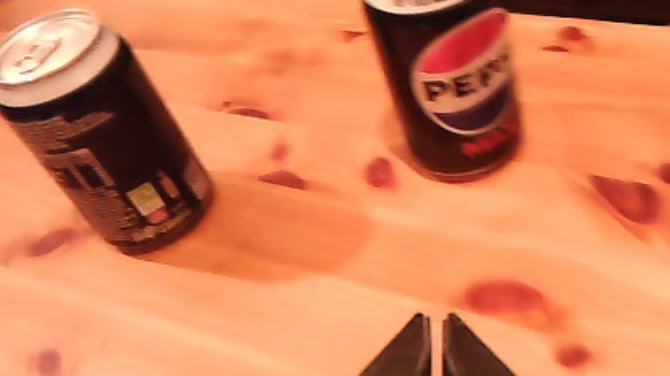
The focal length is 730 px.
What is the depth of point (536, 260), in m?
0.332
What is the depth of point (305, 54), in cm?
48.5
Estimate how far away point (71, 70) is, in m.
0.318
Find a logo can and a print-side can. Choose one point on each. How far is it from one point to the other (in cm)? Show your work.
Logo can: at (444, 52), depth: about 31.6 cm
Print-side can: at (99, 131), depth: about 33.1 cm
Offset across the image: about 15.9 cm
Depth offset = 33.1 - 31.6 = 1.5 cm
Distance = sqrt(offset across the image^2 + depth offset^2) = sqrt(15.9^2 + 1.5^2) = 16.0 cm
